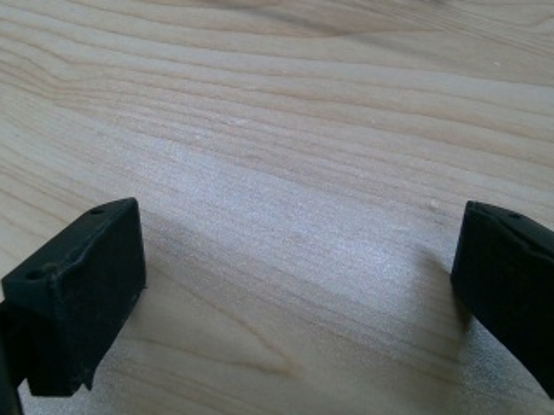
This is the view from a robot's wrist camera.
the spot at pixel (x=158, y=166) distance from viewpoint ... 115 mm
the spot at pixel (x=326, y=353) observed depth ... 92 mm
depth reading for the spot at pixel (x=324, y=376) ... 90 mm
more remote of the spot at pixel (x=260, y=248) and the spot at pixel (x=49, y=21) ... the spot at pixel (x=49, y=21)
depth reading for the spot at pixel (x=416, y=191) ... 114 mm
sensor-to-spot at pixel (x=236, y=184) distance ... 113 mm
